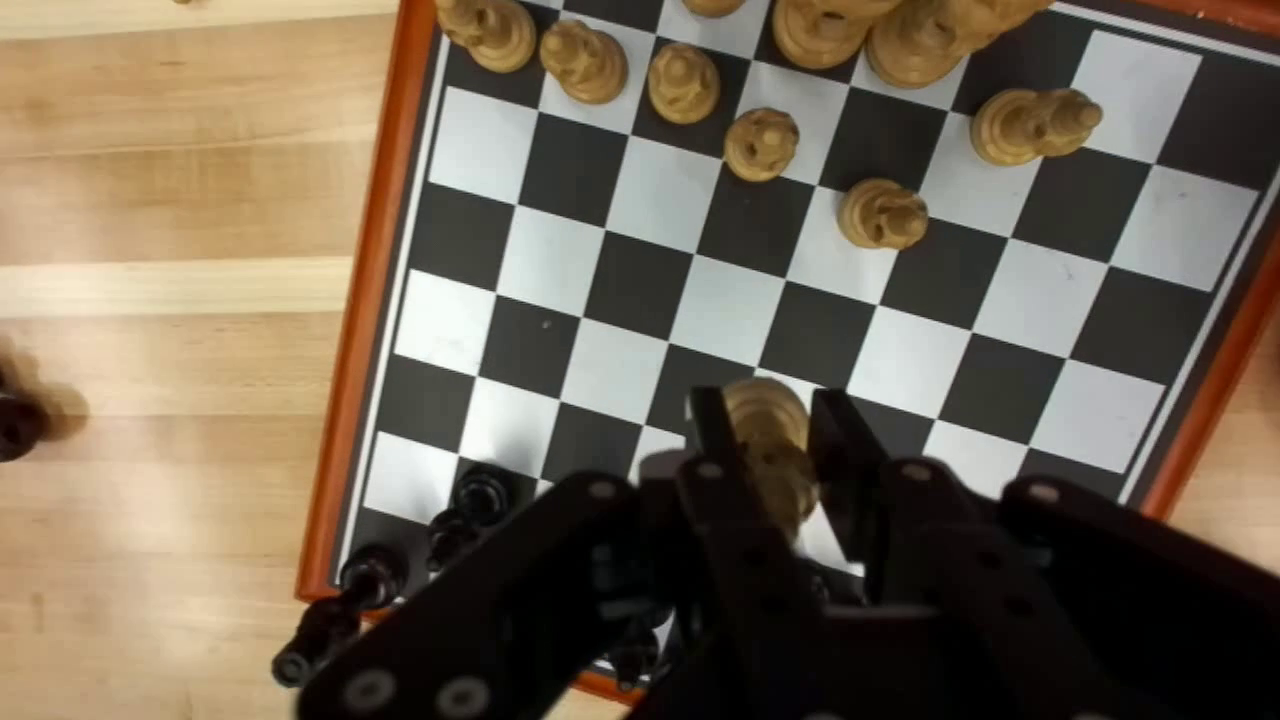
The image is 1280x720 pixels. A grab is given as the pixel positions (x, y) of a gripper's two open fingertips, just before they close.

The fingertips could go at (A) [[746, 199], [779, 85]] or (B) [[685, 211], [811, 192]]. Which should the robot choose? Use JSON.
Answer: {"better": "A", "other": "slips"}

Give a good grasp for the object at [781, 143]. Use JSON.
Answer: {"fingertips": [[753, 233], [777, 49]]}

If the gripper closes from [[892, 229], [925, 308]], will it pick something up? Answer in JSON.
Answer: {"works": false, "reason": "finger_hits_object"}

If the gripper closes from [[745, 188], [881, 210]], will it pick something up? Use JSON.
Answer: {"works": false, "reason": "finger_hits_object"}

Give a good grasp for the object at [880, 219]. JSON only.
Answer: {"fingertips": [[827, 213], [935, 222]]}

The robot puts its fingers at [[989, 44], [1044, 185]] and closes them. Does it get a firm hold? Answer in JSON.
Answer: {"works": false, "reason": "blocked"}

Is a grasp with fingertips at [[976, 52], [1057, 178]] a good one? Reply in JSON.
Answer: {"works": false, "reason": "blocked"}

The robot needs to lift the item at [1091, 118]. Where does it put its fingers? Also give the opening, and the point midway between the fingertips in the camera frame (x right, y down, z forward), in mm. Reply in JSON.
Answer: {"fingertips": [[1017, 65], [1030, 187]], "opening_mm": 42, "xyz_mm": [135, -82, 259]}

